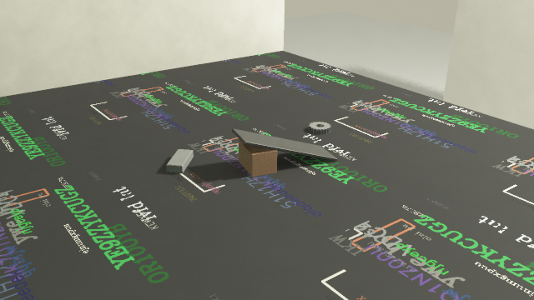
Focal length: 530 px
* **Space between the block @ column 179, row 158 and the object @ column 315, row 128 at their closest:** 214mm
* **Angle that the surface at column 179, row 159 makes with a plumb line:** 89°
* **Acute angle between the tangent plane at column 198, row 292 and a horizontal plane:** 0°
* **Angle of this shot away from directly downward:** 66°
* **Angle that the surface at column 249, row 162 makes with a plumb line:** 0°
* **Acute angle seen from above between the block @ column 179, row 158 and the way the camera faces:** 8°
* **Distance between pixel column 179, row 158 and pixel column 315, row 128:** 248mm
